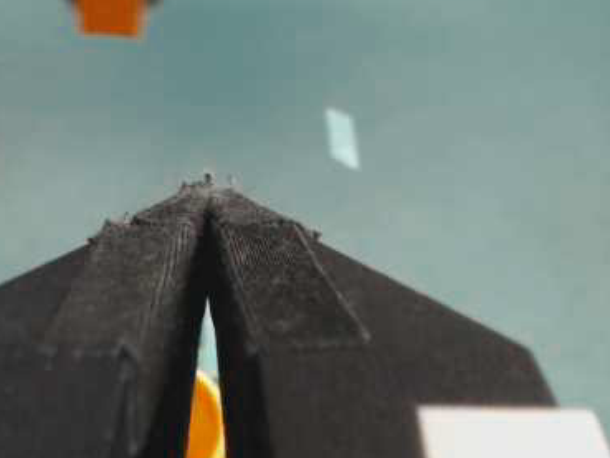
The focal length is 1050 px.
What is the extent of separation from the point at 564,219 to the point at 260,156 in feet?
0.479

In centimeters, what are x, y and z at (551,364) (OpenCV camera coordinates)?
(10.1, 5.5, 44.7)

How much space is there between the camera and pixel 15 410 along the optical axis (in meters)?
0.061

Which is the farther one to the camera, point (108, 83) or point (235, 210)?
point (108, 83)

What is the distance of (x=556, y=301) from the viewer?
1.549 ft

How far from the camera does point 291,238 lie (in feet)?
0.324

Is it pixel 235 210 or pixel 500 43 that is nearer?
pixel 235 210

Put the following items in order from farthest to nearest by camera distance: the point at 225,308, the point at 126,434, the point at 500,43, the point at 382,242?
1. the point at 500,43
2. the point at 382,242
3. the point at 225,308
4. the point at 126,434

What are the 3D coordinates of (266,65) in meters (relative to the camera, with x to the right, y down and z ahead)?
(-0.020, -0.088, 0.564)

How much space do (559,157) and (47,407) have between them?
0.497 metres

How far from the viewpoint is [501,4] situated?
62.2 centimetres

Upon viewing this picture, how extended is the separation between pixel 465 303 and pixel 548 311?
35mm

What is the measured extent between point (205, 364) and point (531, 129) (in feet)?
0.756

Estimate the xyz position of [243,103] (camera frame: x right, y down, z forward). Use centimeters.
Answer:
(-3.1, -6.5, 54.2)

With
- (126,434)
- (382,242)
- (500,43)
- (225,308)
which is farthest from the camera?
(500,43)

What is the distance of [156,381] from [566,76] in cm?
53.3

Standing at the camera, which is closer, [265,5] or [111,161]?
[111,161]

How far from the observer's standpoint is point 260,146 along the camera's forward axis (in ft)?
1.708

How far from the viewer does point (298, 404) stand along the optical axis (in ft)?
0.208

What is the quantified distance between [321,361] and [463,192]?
45.2 cm

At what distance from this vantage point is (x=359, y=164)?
52.0cm

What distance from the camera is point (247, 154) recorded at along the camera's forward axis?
1.692ft

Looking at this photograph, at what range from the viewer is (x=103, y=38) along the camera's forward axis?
561mm
